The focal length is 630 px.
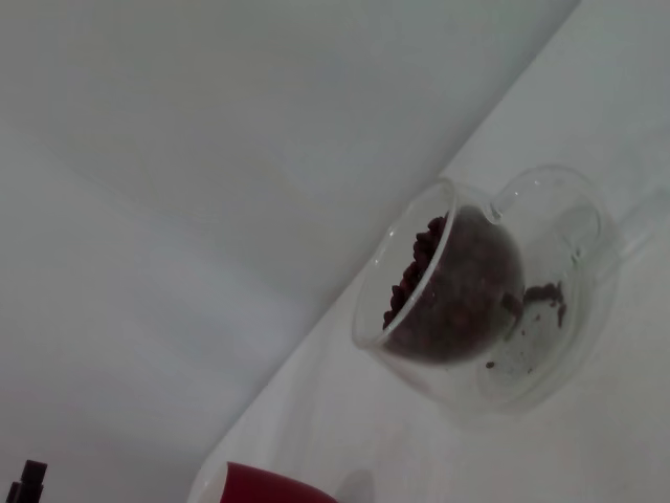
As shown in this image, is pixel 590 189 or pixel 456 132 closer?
pixel 590 189

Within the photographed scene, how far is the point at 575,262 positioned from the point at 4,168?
0.585m

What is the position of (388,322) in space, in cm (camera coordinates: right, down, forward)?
(2.3, 3.4, 31.4)

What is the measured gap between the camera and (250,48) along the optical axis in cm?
52.7

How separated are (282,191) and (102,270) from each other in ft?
0.840

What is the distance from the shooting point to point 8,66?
0.574 meters

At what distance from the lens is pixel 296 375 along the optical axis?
0.666m

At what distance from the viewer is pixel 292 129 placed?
0.569 m

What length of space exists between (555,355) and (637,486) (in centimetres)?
7.7

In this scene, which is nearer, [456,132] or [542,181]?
[542,181]

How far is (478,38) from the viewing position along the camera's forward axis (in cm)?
49.3

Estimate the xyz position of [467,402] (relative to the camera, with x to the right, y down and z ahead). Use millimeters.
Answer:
(63, 75, 319)

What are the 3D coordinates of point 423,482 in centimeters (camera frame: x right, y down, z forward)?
(4.1, 11.6, 32.2)

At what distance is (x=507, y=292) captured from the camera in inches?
10.79

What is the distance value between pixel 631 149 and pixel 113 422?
83.3 centimetres

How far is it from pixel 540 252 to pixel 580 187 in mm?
38

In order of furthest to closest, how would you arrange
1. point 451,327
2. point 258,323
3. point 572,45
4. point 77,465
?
point 77,465 > point 258,323 > point 572,45 > point 451,327

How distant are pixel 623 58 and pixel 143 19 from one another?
0.373 metres

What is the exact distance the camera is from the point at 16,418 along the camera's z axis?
95.9 centimetres

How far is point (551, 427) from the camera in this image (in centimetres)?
25.3

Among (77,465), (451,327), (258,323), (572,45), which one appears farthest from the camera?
(77,465)

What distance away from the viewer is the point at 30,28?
1.797 ft

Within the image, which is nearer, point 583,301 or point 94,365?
point 583,301
